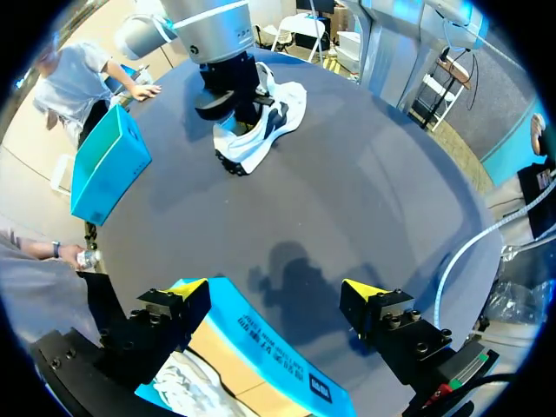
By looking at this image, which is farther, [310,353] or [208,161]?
[208,161]

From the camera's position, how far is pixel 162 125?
0.489 m

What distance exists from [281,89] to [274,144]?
13.6cm

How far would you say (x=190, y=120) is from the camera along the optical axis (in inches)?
18.50

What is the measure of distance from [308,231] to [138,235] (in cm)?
41.9

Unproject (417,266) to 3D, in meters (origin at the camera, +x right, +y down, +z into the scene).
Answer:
(0.288, 0.110, 0.283)

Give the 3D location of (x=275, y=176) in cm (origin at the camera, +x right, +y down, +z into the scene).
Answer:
(-0.1, -7.4, 37.4)

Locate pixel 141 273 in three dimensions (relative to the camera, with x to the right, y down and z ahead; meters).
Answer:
(-0.333, 0.150, 0.344)

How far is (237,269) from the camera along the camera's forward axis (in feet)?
1.070

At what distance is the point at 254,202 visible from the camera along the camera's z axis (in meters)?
0.362

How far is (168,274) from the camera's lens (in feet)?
1.107

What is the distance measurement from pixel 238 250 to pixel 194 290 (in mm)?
255

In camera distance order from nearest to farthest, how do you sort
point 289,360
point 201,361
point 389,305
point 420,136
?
point 389,305 → point 289,360 → point 201,361 → point 420,136

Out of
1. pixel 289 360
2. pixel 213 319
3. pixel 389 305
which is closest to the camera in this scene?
pixel 389 305

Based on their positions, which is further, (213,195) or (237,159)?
(213,195)

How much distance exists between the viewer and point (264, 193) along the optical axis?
14.39 inches

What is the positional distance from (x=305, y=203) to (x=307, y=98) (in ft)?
1.039

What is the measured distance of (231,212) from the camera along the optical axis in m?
0.362

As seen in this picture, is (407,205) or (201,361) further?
(407,205)

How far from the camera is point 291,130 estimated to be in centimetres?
40.2

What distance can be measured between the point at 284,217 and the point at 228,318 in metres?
0.205

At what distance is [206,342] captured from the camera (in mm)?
214

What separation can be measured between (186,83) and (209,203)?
1.996ft
